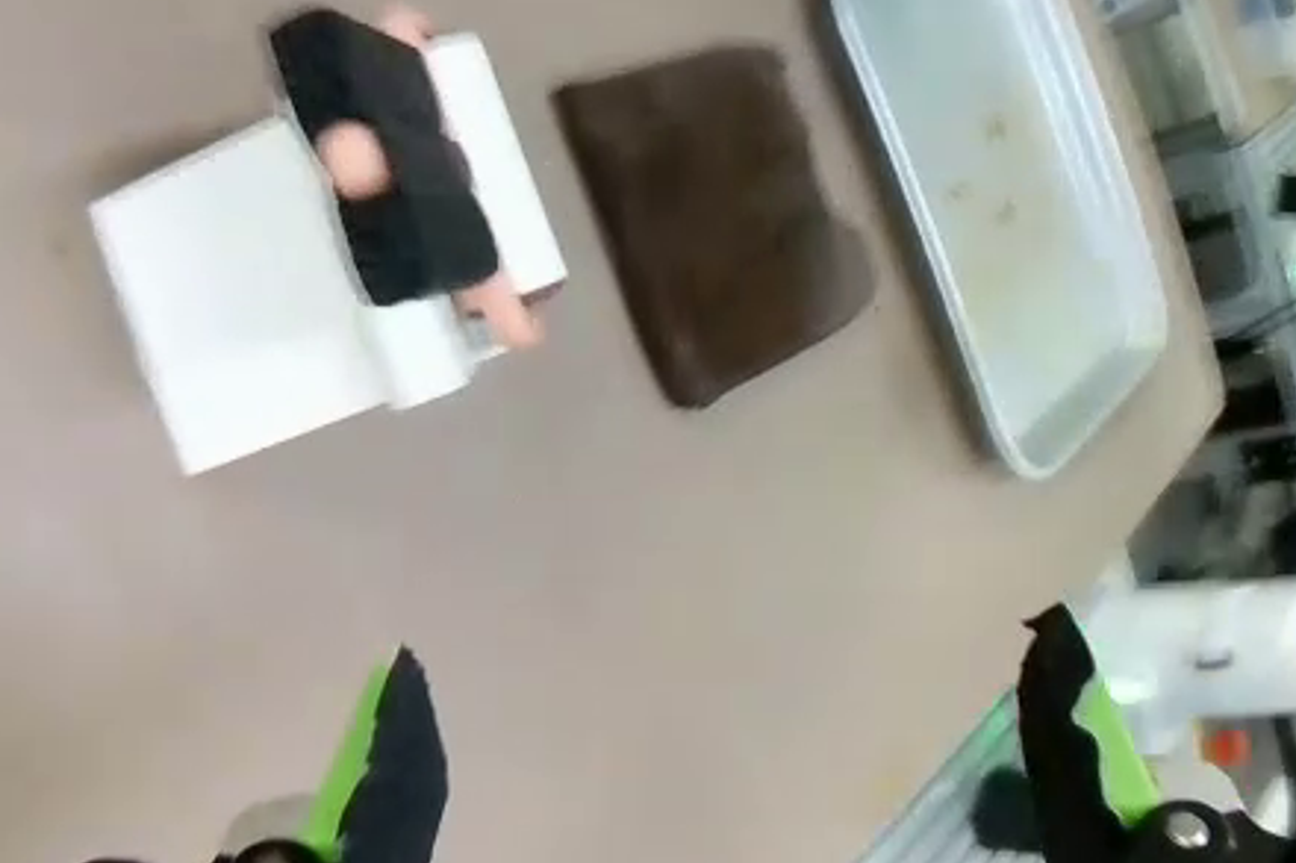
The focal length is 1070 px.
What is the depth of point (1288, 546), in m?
2.067
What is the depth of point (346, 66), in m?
0.261
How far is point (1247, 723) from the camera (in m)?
0.920
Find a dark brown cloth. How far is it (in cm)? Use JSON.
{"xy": [740, 269], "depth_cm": 53.1}
